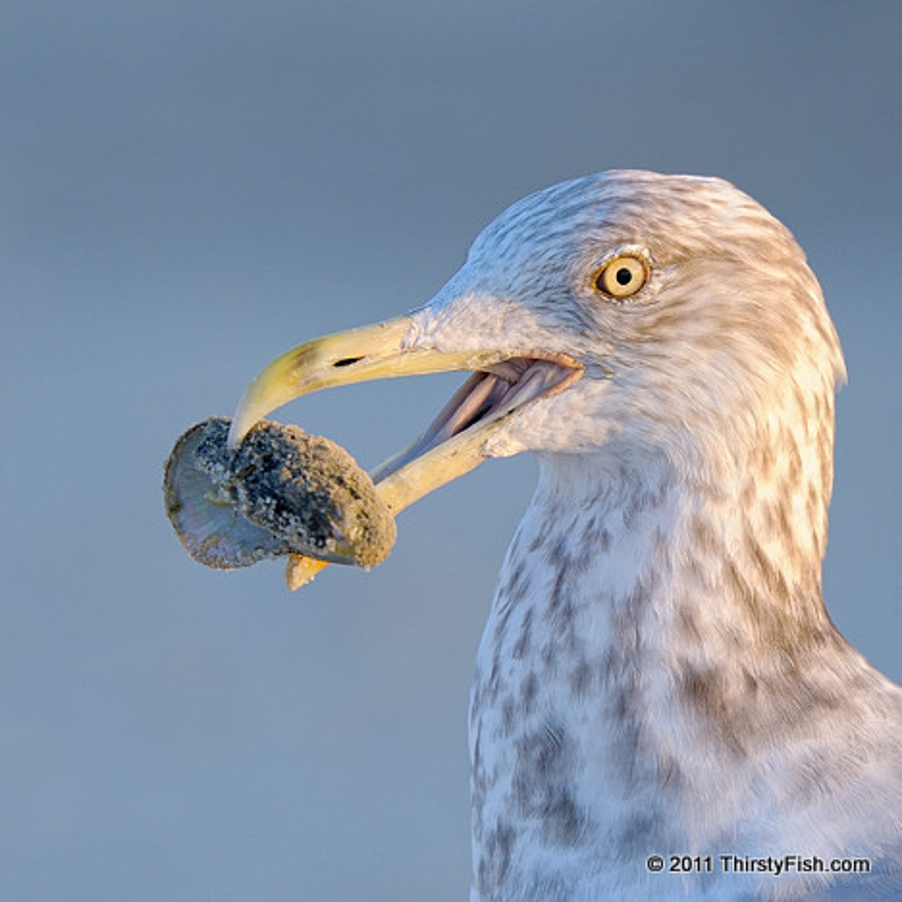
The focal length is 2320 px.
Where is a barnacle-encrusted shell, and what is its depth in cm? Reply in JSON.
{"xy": [272, 498], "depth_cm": 51.3}
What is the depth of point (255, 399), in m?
0.505
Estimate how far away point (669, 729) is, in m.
0.515
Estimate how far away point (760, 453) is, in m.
0.514
